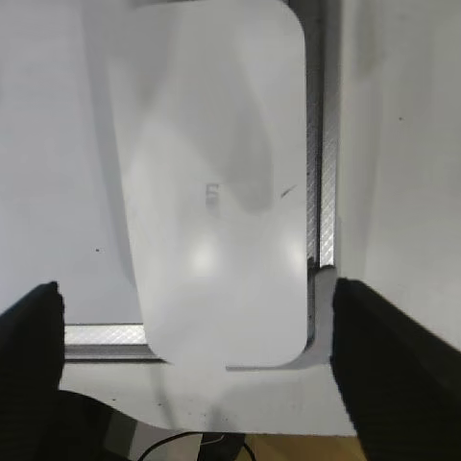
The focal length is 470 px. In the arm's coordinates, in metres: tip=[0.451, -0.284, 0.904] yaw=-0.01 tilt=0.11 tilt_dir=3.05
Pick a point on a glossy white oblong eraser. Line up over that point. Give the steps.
Glossy white oblong eraser: at (212, 183)
Where the gripper would land: (208, 229)
Error right in the picture ≈ 0.001 m
Error up in the picture ≈ 0.017 m
Picture right, in the arm's axes = (cos(yaw), sin(yaw)) = (cos(-0.01), sin(-0.01)) = (1.000, -0.010)
Picture up, in the arm's axes = (-sin(yaw), cos(yaw)) = (0.010, 1.000)
Move = error right × picture right + error up × picture up = 0.001 × (1.000, -0.010) + 0.017 × (0.010, 1.000) = (0.001, 0.017) m
New position = tip + move = (0.451, -0.284) + (0.001, 0.017) = (0.452, -0.267) m
Distance to move = √(0.001² + 0.017²) = 0.017 m
Lined up already (within 0.02 m)? 0.017 < 0.02, so yes
